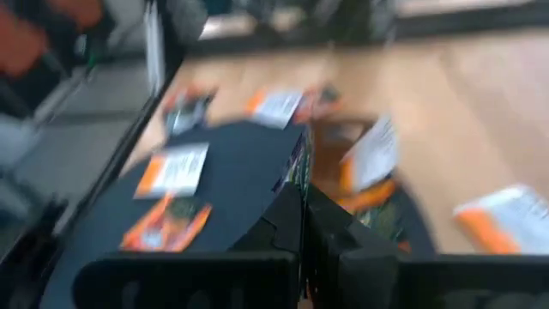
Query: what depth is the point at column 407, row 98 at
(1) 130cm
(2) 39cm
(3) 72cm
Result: 2
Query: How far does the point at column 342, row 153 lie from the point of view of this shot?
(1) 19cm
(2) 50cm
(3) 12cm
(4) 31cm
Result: 4
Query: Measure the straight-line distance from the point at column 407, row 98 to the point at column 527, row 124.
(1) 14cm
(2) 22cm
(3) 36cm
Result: 1
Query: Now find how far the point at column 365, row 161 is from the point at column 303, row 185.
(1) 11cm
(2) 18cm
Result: 2
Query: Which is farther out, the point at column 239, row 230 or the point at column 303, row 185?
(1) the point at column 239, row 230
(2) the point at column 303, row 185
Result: 1
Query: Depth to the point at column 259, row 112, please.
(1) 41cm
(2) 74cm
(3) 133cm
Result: 1
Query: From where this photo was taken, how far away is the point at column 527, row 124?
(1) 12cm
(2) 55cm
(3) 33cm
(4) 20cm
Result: 3
